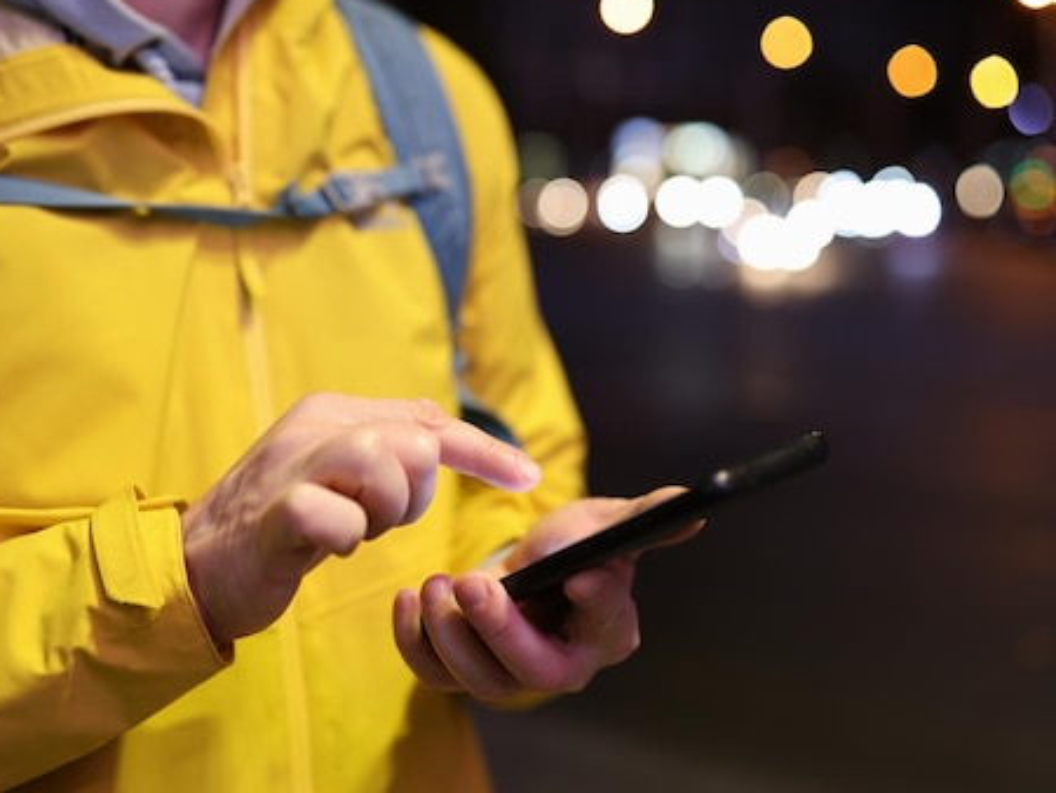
In the real world, the longest dimension of the smartphone near <665, 517> is about 15 centimetres.
Along the camera's viewing axis, the smartphone near <665, 517> is 107 centimetres out.
